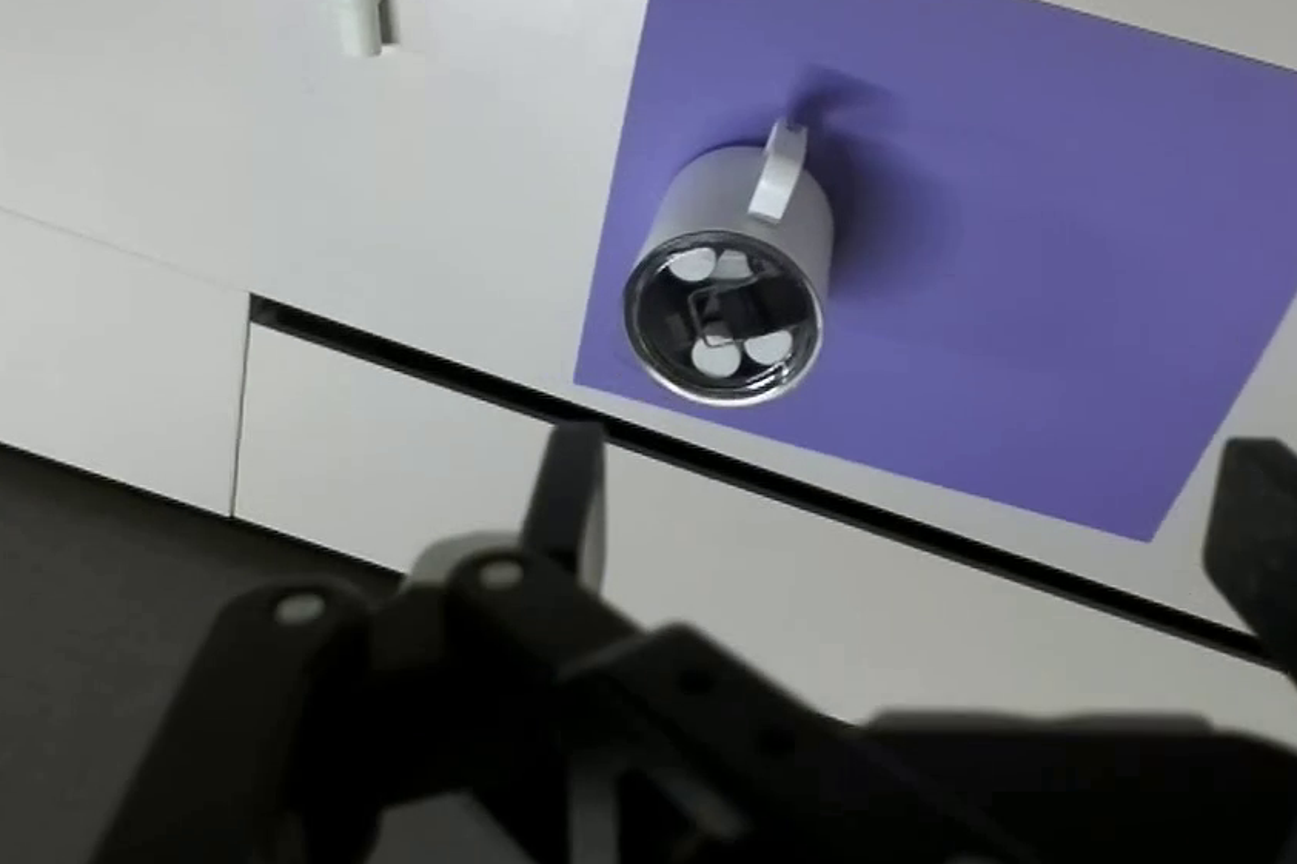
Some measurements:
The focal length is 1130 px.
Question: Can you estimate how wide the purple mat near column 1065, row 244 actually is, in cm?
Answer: 32.6 cm

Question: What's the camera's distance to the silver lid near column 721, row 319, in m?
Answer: 0.482 m

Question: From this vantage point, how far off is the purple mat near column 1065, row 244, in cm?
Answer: 53.5 cm

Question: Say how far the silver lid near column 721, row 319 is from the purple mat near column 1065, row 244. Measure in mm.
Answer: 176 mm

